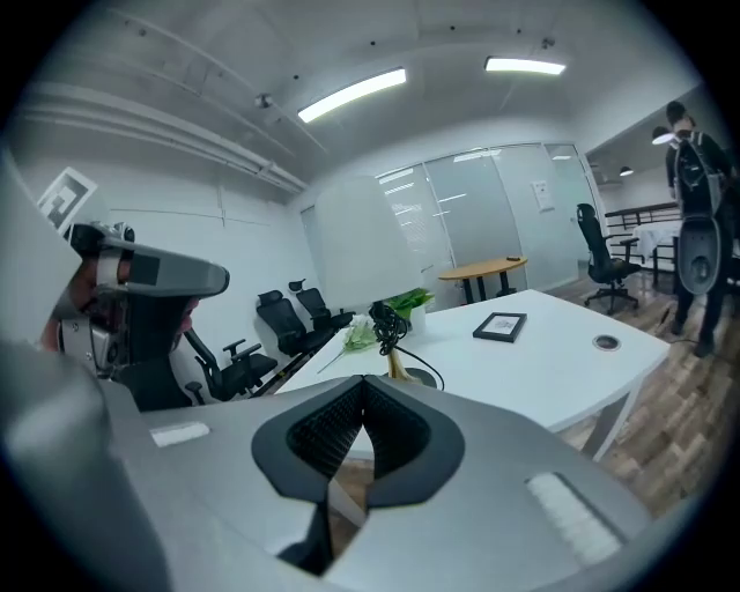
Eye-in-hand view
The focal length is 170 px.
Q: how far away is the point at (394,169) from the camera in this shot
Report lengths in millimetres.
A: 2241 millimetres
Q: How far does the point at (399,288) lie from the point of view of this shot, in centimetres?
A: 20.4 centimetres
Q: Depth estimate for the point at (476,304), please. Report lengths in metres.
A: 0.639 metres
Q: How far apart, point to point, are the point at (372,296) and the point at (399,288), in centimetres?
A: 3.3 centimetres
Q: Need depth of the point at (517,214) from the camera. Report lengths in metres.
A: 1.914 metres
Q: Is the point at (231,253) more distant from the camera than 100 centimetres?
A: yes
